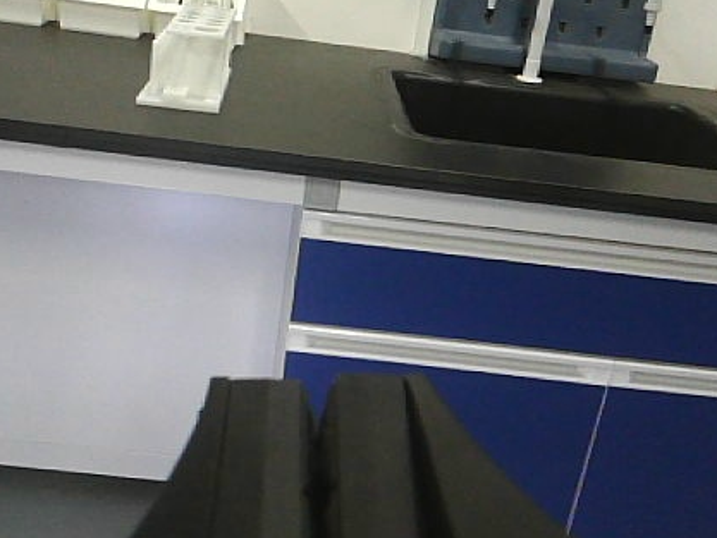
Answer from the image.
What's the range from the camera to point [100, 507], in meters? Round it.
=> approximately 1.41 m
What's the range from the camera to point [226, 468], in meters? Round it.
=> approximately 0.09 m
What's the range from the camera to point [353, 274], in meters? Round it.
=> approximately 0.98 m
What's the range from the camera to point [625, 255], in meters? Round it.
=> approximately 0.99 m
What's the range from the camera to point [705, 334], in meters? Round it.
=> approximately 1.04 m
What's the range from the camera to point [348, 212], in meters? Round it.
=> approximately 0.95 m
